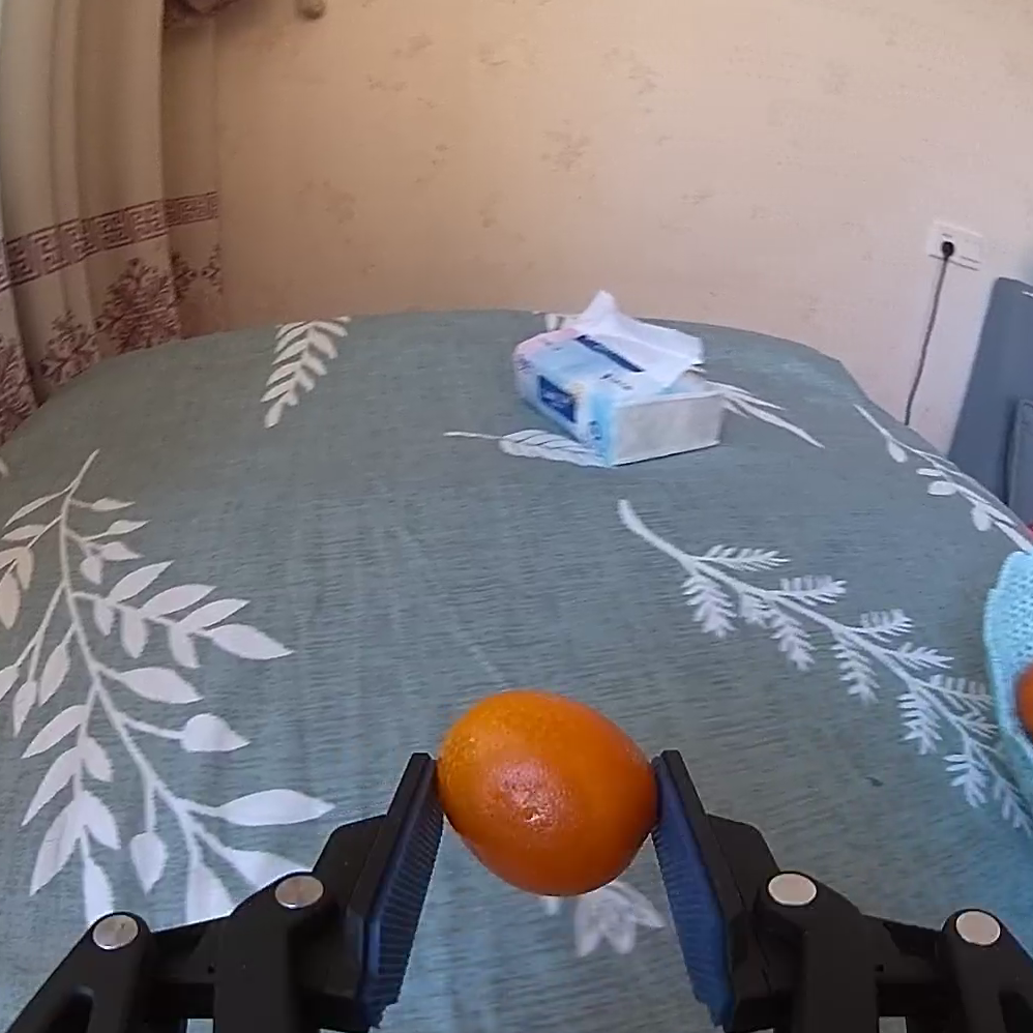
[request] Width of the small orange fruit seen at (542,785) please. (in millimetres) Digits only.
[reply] 40
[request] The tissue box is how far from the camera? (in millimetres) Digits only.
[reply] 387
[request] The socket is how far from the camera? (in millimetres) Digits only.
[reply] 1079
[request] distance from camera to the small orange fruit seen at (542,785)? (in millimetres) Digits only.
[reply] 103
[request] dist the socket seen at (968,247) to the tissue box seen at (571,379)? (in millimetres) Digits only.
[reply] 1391
